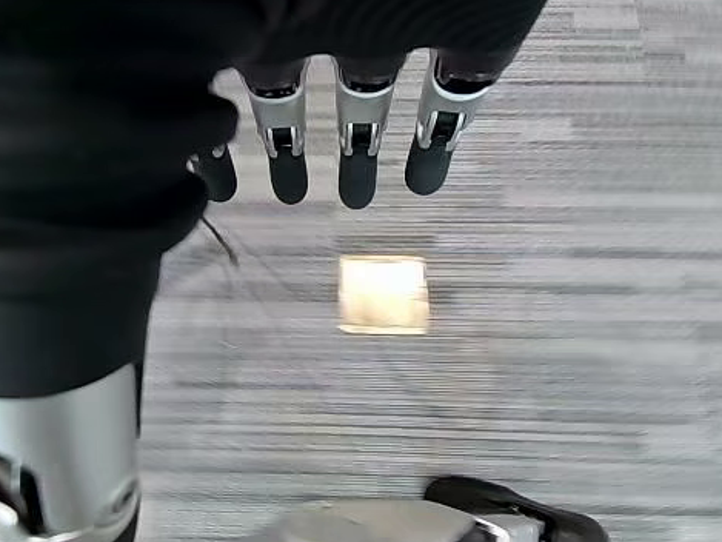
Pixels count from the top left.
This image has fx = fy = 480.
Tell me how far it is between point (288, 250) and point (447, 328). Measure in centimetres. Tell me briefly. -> roughly 23.2 cm
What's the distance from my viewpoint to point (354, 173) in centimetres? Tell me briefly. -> Roughly 18.9 cm.
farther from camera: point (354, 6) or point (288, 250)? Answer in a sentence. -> The farther one is point (288, 250).
